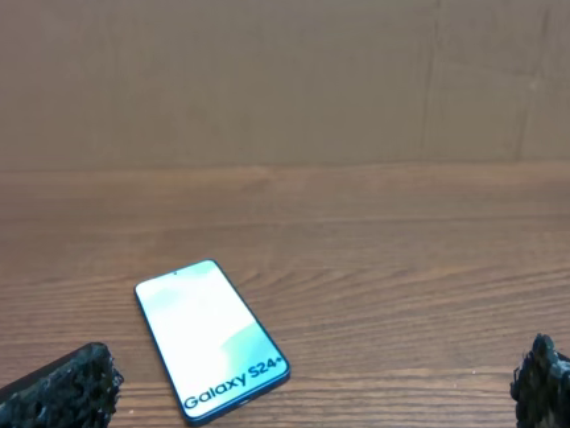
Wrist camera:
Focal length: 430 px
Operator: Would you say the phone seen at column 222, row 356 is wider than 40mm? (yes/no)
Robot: Yes.
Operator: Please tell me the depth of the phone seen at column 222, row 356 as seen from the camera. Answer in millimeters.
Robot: 305
